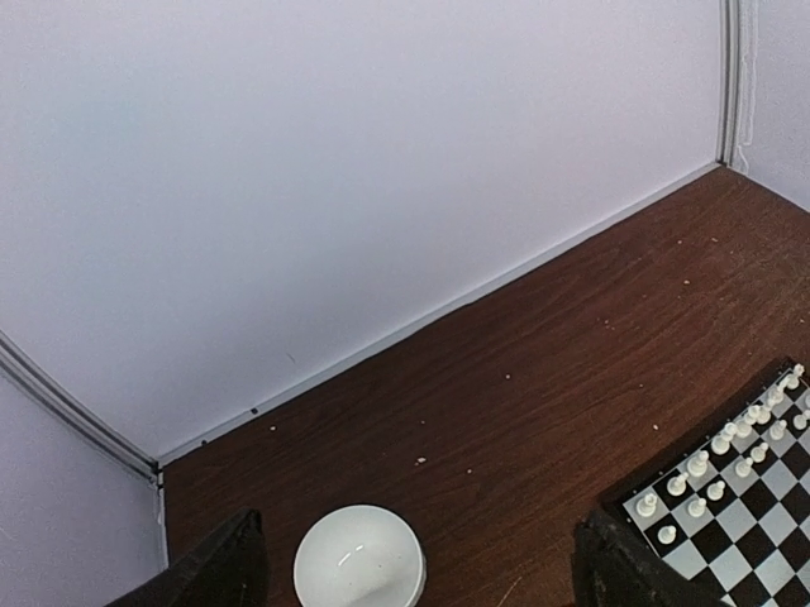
Tell me the gap between the fingertips and the white bowl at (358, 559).
=> 32.3 cm
Where does the board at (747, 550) sit laterally compared with the fingertips?
=> 28.5 cm to the right
Would moving the gripper 6.9 cm in its pointing direction leave it still before the board? Reply YES or NO.
=> YES
Vertically, in the gripper's view, how far is the board from the jaws' center line?
=> 20.3 cm down
